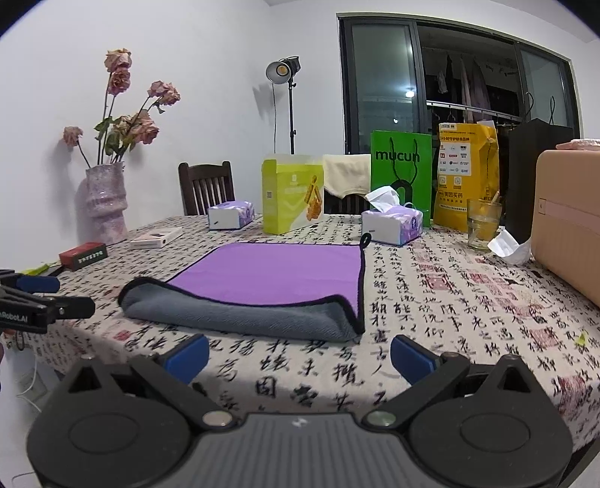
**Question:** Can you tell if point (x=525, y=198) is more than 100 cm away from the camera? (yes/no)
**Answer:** No.

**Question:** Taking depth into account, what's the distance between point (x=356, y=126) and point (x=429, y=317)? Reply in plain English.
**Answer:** The distance of point (x=356, y=126) from point (x=429, y=317) is about 213.1 cm.

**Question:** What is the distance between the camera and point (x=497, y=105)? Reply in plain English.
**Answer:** Point (x=497, y=105) sits 233.5 cm from the camera.

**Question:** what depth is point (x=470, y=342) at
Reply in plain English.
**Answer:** In this image, the depth of point (x=470, y=342) is roughly 23.3 cm.

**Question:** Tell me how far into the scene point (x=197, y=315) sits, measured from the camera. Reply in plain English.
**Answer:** Measured from the camera, point (x=197, y=315) is 27.7 cm away.

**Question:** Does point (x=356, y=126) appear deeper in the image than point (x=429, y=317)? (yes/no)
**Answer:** Yes.

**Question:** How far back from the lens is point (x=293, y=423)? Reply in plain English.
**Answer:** The estimated depth of point (x=293, y=423) from the camera is 5.4 cm.

